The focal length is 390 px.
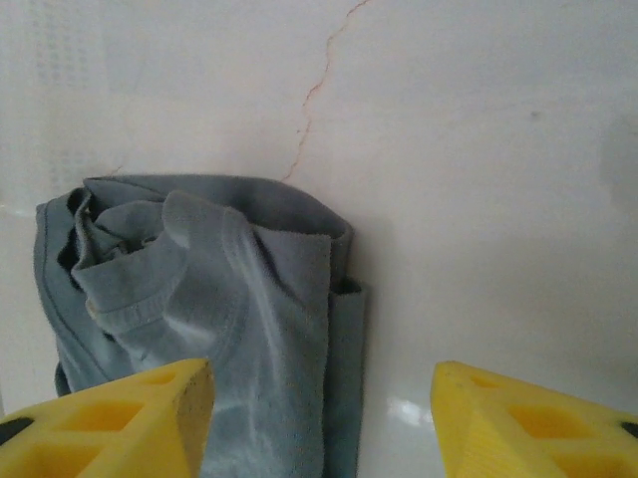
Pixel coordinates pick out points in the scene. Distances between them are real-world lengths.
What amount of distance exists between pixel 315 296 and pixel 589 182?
77 mm

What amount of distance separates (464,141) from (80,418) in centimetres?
10.7

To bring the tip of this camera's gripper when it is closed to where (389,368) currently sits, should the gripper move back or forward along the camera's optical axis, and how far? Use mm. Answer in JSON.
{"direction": "forward", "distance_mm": 37}

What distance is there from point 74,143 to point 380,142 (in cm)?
24.7

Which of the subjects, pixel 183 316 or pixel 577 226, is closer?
pixel 577 226

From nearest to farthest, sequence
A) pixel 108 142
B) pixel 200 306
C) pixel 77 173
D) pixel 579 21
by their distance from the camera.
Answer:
pixel 579 21, pixel 200 306, pixel 108 142, pixel 77 173

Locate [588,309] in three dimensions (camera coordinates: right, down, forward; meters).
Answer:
(0.065, 0.017, 0.093)

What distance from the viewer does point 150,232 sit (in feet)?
0.66

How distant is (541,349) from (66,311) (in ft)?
0.82

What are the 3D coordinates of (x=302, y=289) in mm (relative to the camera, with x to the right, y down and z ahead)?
(-4, 15, 120)

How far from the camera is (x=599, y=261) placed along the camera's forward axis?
9.0 cm

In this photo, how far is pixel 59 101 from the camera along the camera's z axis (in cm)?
28.1

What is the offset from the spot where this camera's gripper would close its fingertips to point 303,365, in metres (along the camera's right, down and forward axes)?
(-0.006, 0.006, 0.029)

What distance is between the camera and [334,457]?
0.472 ft

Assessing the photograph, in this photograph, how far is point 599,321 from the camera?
92 mm

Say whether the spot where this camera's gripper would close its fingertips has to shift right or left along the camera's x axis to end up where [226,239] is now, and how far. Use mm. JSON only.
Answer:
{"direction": "left", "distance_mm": 32}

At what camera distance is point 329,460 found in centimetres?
14.4

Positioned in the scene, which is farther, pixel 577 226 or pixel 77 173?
pixel 77 173

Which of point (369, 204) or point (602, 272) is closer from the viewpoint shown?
point (602, 272)

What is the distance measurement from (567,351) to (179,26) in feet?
0.64

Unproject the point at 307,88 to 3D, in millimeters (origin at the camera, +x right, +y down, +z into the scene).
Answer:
(-3, -53, 137)

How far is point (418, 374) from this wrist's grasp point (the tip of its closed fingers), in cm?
4.5

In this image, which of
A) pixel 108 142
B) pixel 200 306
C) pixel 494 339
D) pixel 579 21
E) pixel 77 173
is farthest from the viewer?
pixel 77 173

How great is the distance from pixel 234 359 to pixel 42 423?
8.0 cm

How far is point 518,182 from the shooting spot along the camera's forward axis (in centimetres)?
9.9

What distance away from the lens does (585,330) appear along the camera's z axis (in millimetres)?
94

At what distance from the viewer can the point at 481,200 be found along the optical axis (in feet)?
0.34
